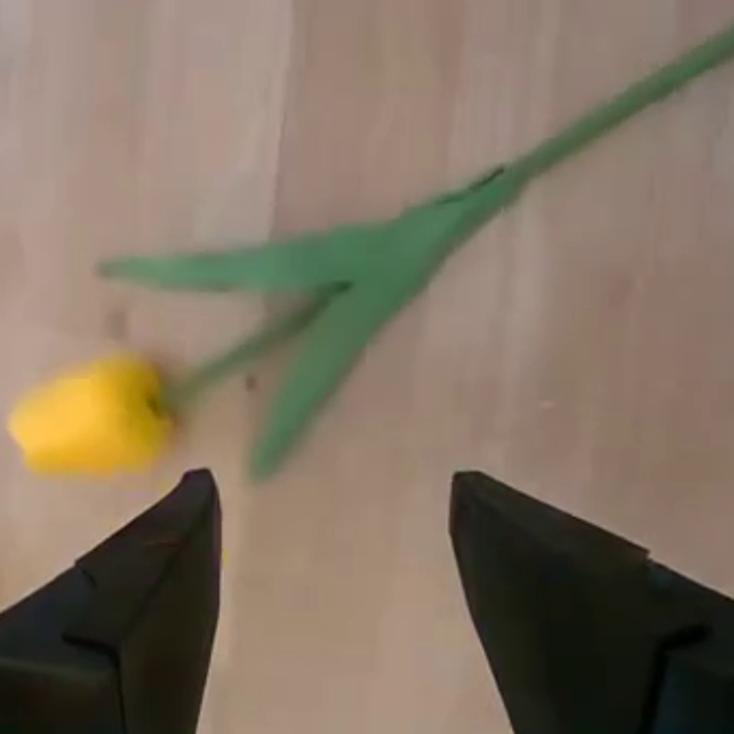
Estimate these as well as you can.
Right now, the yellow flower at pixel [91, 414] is 12 cm from the gripper tips.
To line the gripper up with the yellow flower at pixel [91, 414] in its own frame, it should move 6 cm to the left and 2 cm down.
